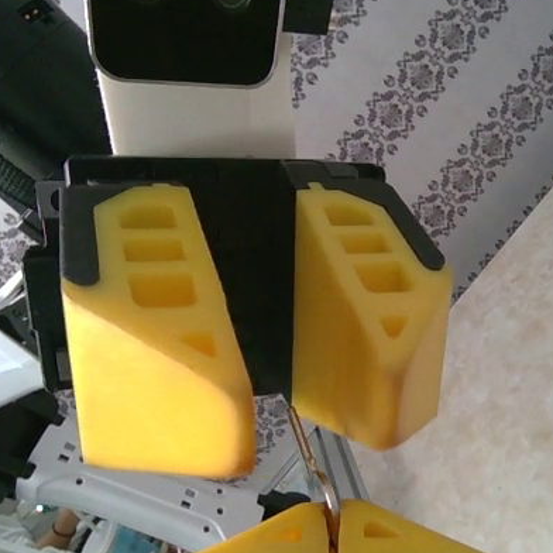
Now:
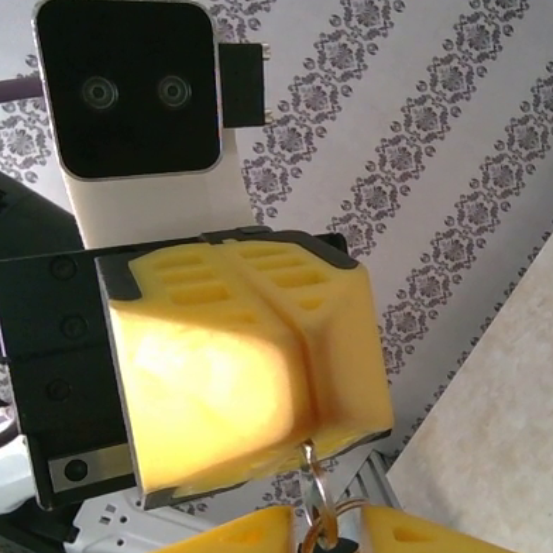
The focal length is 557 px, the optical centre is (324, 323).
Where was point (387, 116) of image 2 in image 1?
[381, 69]
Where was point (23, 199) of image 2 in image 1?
moved
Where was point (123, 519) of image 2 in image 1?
[79, 463]
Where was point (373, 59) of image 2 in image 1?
[373, 6]
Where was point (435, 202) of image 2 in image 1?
[421, 164]
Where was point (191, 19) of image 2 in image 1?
moved
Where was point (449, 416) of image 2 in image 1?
hidden
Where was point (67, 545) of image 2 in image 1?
[20, 481]
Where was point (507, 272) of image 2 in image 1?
[484, 243]
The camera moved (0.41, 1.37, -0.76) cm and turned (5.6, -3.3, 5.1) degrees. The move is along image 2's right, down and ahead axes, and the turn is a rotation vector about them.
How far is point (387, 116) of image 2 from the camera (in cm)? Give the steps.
Match in image 1: (381, 69)
Lens distortion: small
Corrected for the turn = (381, 69) rotated by (-5.6, 3.3, -5.1) degrees = (391, 125)
Parallax in y = 125 - 116 = 9 px, too small to triangulate
Estimated depth ≈ 71.6 cm
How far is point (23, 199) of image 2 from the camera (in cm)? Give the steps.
Match in image 1: it moved, so can't triangulate
Estimated depth ≈ 21.2 cm
